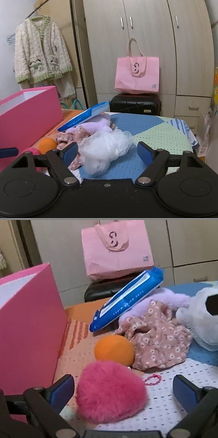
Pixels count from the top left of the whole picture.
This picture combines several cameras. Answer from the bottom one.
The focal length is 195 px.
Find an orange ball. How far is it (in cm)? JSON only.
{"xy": [114, 351], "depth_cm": 19.5}
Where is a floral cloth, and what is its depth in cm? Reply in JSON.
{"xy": [156, 338], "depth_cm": 20.3}
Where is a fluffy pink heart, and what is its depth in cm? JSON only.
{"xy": [110, 393], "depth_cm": 14.8}
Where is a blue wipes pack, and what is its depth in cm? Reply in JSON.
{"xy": [127, 299], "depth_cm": 26.2}
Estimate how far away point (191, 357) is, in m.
0.209
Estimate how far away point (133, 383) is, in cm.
15.5
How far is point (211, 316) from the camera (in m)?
0.190
